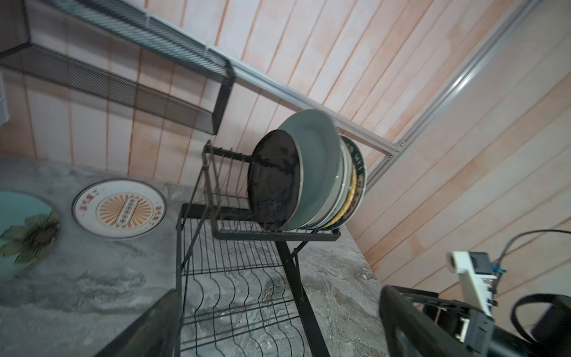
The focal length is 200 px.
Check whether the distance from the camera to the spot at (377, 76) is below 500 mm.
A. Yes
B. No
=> B
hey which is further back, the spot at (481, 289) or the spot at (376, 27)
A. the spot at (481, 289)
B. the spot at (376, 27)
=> B
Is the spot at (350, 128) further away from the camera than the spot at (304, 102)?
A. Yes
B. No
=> A
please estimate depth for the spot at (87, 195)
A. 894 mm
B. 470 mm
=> B
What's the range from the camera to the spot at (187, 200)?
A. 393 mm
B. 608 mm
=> B
